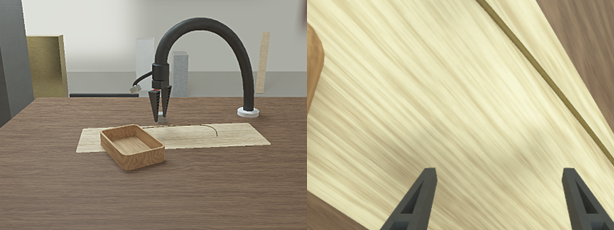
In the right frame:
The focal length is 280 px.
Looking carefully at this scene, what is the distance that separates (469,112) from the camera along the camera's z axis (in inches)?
6.71

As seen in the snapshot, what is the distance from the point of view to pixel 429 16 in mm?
139

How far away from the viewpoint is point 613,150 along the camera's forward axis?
0.173m

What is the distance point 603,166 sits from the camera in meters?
0.182

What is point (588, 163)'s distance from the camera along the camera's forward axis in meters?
0.182

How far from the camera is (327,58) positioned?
6.38 inches

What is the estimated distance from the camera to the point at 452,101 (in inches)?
6.59
